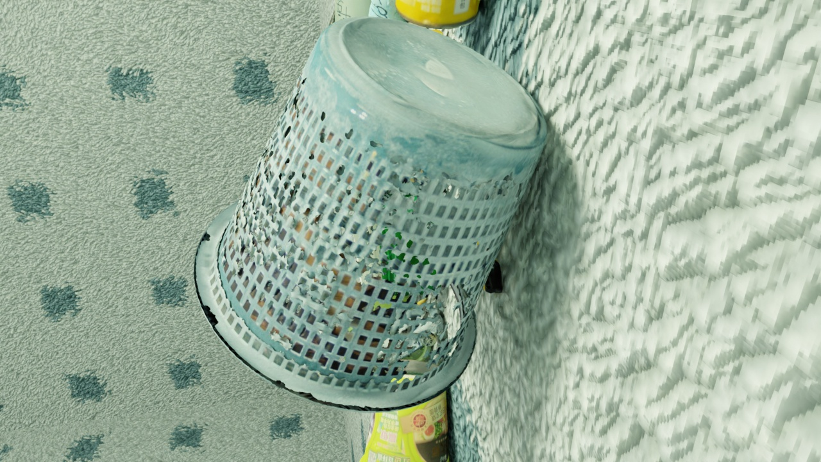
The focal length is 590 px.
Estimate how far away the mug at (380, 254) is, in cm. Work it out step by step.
Edge pixels: (386, 225), (386, 283)
True size ≈ 7.8 cm
Size in the image = 283 − 225 = 58 px
Distance = focal length × true size ÷ size in the image = 590 × 7.8 ÷ 58 = 79.3 cm
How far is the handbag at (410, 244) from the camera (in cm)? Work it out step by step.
Edge pixels: (410, 193), (410, 285)
True size ≈ 10.7 cm
Size in the image = 285 − 193 = 92 px
Distance = focal length × true size ÷ size in the image = 590 × 10.7 ÷ 92 = 68.6 cm
